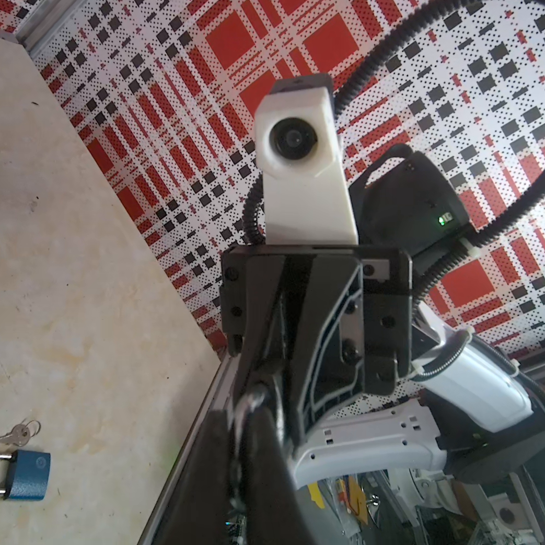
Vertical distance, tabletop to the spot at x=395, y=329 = 37.0 cm.
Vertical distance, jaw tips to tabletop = 33.0 cm.
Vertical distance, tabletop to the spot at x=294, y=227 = 35.0 cm.
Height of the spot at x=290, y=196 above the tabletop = 35.7 cm.
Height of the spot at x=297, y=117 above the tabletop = 38.0 cm.
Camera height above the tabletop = 38.6 cm.
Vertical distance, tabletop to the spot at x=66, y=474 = 0.0 cm.
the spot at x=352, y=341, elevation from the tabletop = 35.2 cm.
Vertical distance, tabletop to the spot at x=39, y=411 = 0.0 cm.
